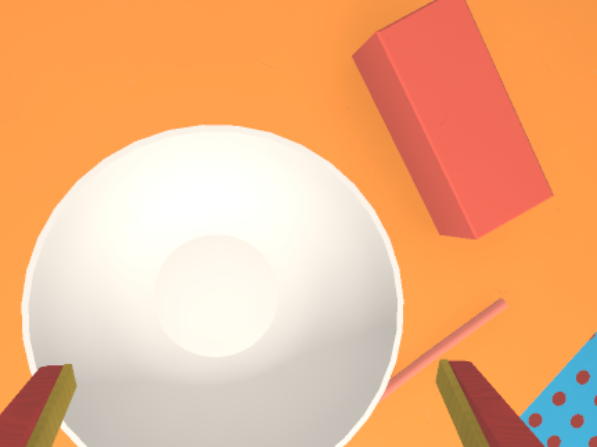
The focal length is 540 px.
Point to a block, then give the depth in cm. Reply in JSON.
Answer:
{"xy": [452, 119], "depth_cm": 28.4}

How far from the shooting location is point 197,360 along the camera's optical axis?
1.009 ft

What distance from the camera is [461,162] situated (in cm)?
28.6

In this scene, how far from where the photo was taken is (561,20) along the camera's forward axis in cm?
34.3

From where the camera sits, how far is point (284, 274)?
314 millimetres

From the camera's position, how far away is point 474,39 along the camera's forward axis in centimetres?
28.5

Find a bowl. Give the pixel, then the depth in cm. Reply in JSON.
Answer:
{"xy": [215, 310], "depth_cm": 30.9}

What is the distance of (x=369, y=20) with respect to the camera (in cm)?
32.3

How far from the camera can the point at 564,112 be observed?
346 mm

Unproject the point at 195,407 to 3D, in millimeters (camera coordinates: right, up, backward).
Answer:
(-58, -104, -295)

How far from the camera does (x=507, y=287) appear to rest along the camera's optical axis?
344 mm
